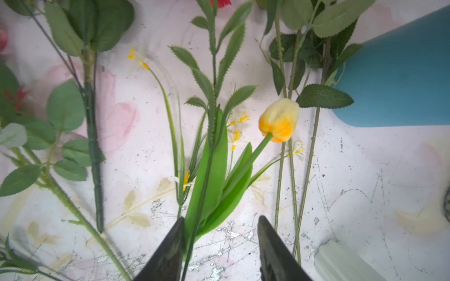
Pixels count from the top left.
How far does the arm still need to advance before the fingertips are even with the yellow tulip at x=279, y=119? Tell me briefly.
67 mm.

Before grasping the yellow tulip at x=279, y=119, what lateral and vertical alignment move is needed? Answer in a sentence.
Jog 50 mm to the right and 38 mm up.

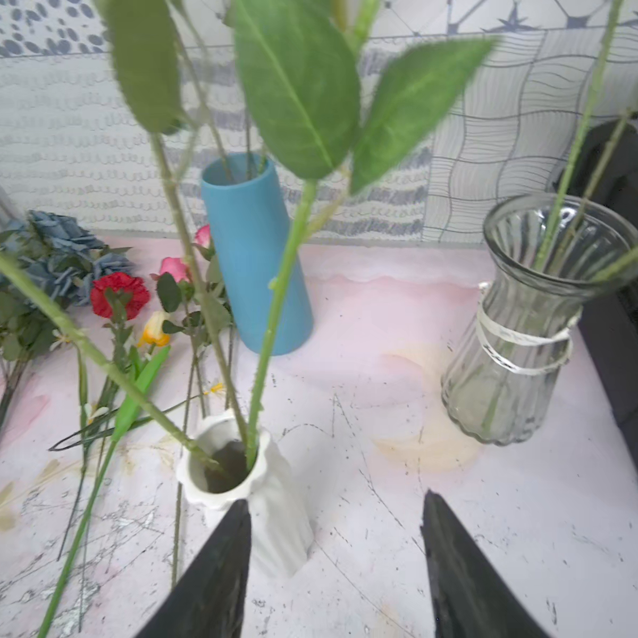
How far does the arm still need to advance before the fingertips are even with the blue vase? Tell me briefly.
267 mm.

Before grasping the blue vase, what lateral and vertical alignment move is needed? Answer in a sentence.
Jog 79 mm to the left and 9 mm up.

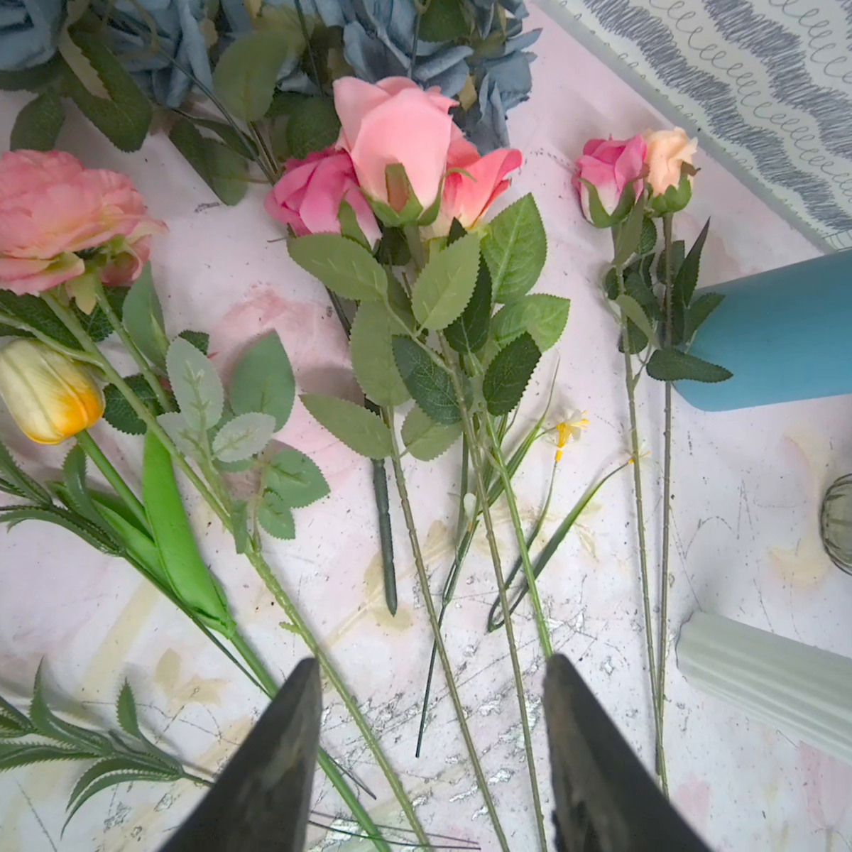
How far does the arm still need to advance before the fingertips are even with the leafy green rose stem at x=52, y=299? Tell me briefly.
137 mm.

Before grasping the yellow tulip at x=52, y=397, what lateral and vertical alignment move is needed? Answer in a sentence.
Jog 161 mm to the left and 3 mm up.

